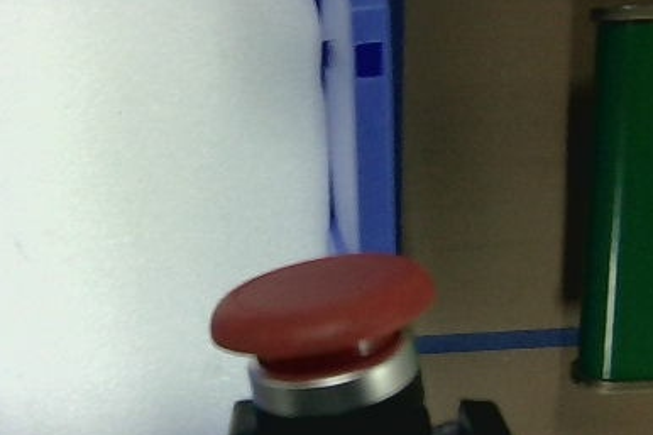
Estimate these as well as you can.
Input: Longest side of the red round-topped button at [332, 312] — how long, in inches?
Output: 1.8 in
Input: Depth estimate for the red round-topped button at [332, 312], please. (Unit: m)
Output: 0.147 m
